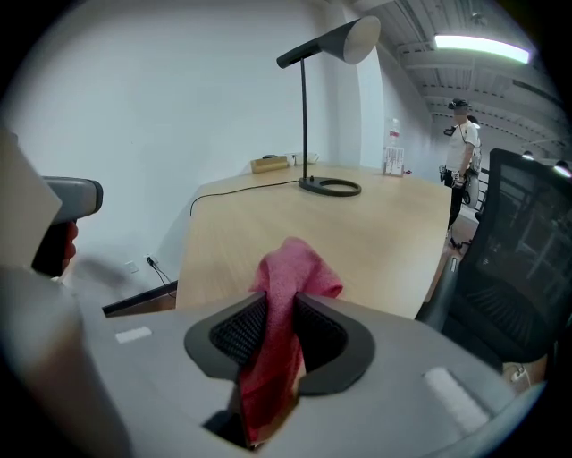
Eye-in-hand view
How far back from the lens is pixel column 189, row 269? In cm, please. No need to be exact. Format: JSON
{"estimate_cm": 17}
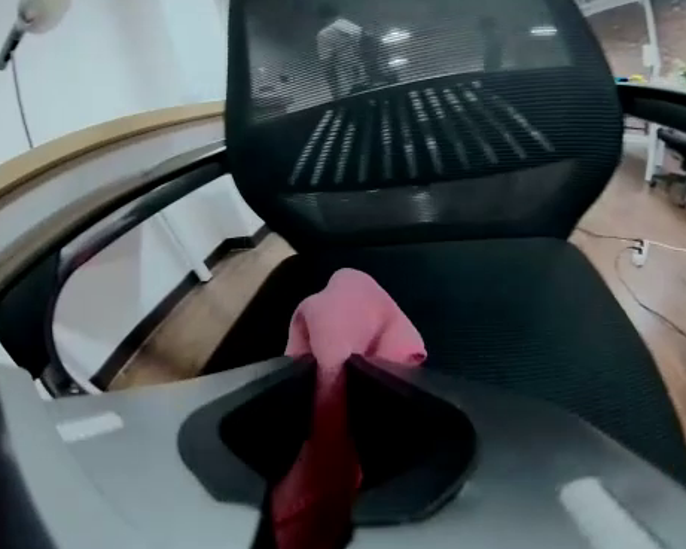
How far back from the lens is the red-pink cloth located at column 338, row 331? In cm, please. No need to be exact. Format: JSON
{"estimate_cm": 12}
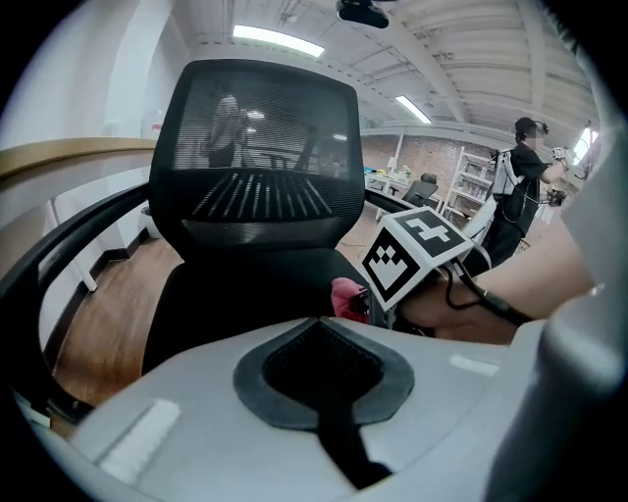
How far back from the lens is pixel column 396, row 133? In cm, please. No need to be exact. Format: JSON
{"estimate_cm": 367}
